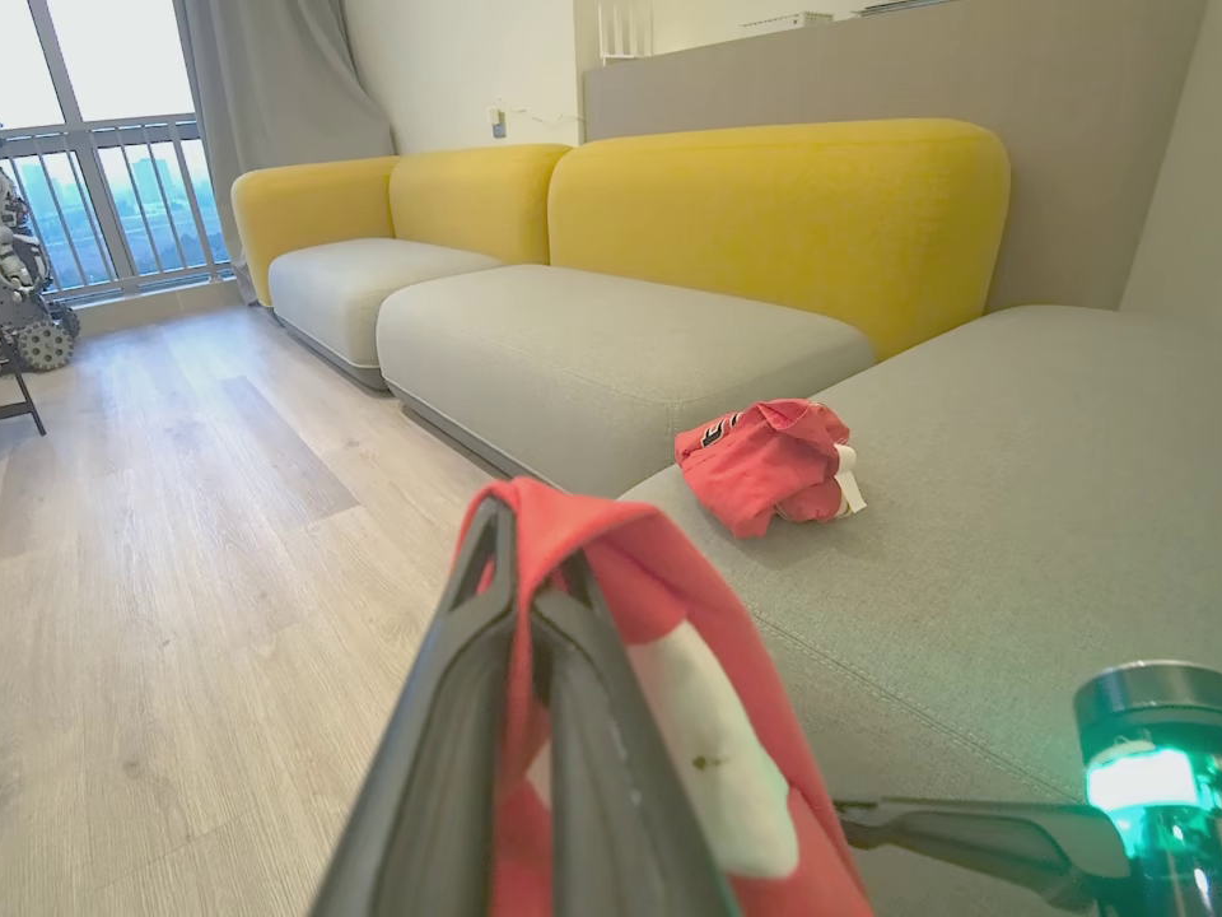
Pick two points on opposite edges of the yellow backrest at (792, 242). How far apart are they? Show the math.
Actual span ≈ 116.3 cm
Edge pixels: (551, 253), (1002, 234)
Apparent span = √((1002 − 551)² + (253 − 234)²) = 451 px
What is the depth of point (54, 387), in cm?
235.4
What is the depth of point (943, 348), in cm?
93.2
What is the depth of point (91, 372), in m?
2.47
